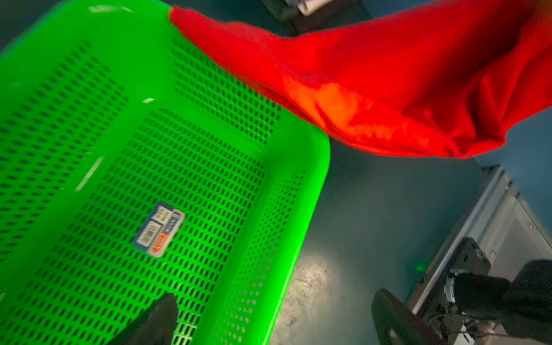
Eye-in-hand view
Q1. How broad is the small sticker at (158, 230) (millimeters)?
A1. 36mm

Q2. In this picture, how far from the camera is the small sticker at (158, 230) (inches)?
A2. 9in

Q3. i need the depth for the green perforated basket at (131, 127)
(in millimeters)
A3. 243mm

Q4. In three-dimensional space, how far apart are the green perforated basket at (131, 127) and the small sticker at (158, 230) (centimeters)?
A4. 13cm

